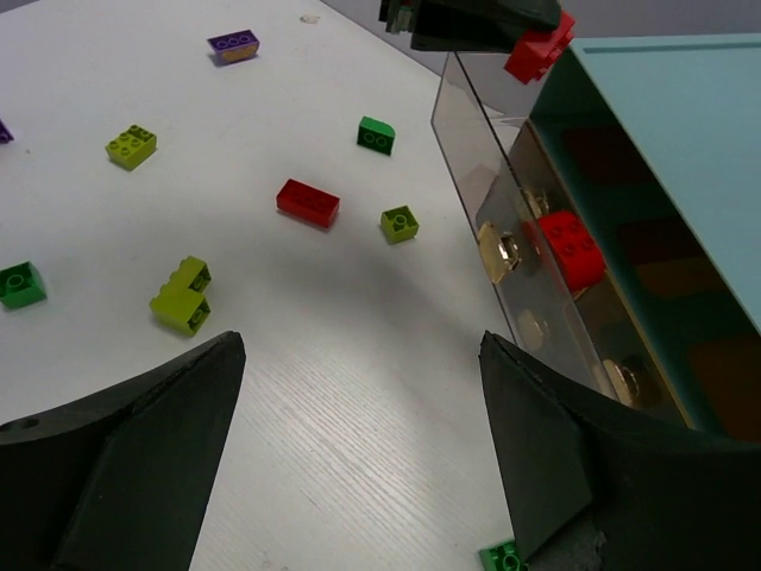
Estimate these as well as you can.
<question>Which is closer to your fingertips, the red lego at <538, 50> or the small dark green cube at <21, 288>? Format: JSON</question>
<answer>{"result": "red lego"}</answer>
